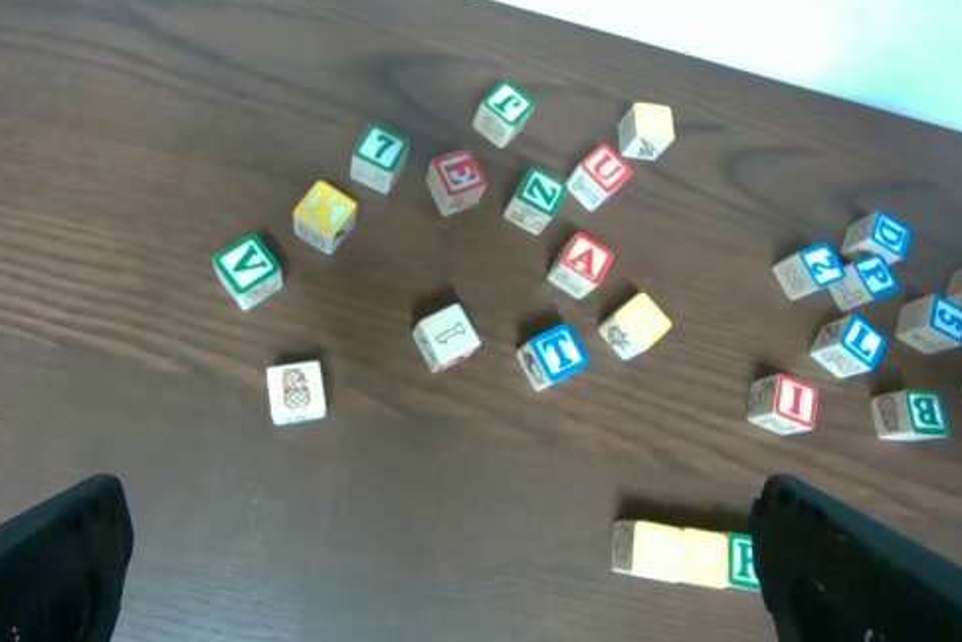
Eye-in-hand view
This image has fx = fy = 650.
**Scanning the image from left to right, is the plain-topped cube at [446, 337] passed before the yellow-topped cube at [636, 325]?
(A) no
(B) yes**
B

**For someone opposite the camera, to bring the yellow-topped cube at [636, 325] closer to the plain-topped cube at [446, 337], should I say move it to your left or right?
(A) right
(B) left**
A

